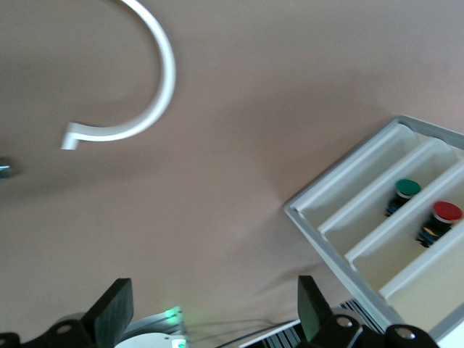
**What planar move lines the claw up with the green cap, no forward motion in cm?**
right 29.9 centimetres and up 1.8 centimetres

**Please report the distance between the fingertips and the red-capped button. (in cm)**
41.4 centimetres

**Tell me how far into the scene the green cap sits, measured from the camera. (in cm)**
46.2 centimetres

